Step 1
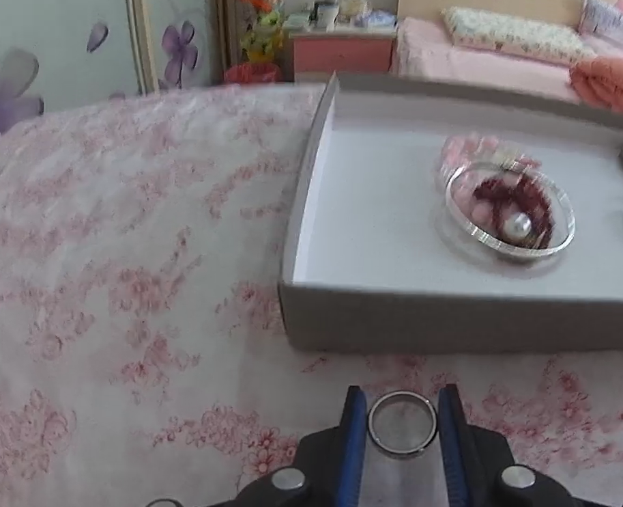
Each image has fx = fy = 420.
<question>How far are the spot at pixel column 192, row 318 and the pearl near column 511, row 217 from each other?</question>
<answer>Straight line: 0.150m.</answer>
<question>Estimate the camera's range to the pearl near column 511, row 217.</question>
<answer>Maybe 0.180m.</answer>
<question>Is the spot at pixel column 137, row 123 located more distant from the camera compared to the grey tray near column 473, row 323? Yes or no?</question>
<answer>yes</answer>
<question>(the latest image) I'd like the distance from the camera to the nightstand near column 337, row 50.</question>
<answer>Looks like 1.708m.</answer>
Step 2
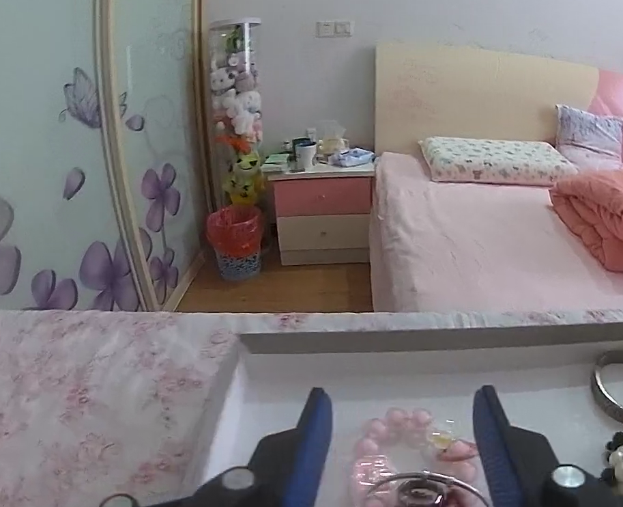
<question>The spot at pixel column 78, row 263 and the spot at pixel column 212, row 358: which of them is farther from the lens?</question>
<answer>The spot at pixel column 78, row 263 is the more distant one.</answer>
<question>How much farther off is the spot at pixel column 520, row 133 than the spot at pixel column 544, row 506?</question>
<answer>About 1.800m.</answer>
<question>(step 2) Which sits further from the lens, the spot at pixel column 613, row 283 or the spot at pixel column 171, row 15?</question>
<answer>The spot at pixel column 171, row 15 is further.</answer>
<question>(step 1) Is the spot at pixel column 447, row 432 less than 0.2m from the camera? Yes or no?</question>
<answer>yes</answer>
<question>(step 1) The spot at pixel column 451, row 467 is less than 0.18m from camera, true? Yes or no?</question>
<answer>yes</answer>
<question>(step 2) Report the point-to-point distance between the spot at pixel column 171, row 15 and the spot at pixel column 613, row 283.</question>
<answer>The distance is about 1.966m.</answer>
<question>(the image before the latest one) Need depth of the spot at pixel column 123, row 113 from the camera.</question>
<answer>Its depth is about 0.355m.</answer>
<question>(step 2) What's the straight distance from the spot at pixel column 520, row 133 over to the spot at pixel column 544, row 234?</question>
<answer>About 0.959m, straight-line.</answer>
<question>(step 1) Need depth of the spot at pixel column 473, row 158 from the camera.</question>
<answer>0.235m from the camera.</answer>
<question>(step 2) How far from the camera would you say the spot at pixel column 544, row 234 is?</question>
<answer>I'd say 1.142m.</answer>
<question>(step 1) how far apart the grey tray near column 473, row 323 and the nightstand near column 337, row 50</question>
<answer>1.827m</answer>
